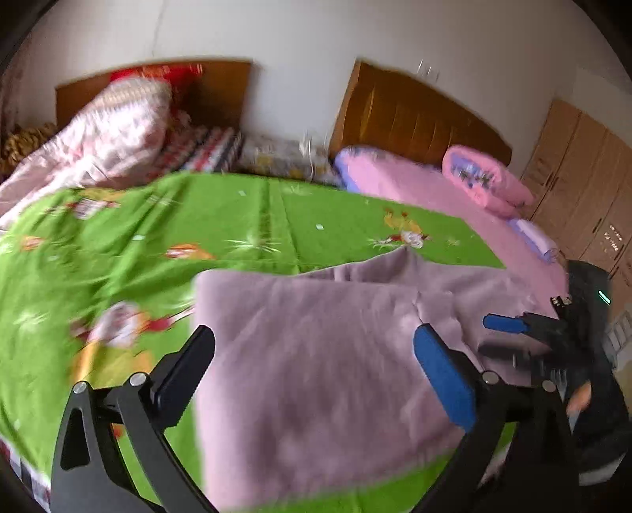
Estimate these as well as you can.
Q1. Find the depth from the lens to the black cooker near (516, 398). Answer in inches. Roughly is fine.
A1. I can't spot any black cooker.

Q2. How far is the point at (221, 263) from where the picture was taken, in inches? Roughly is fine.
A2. About 11in from the camera.

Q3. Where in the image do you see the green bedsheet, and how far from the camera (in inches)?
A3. (237, 221), 14in

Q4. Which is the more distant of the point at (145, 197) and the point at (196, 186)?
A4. Farther: the point at (196, 186)

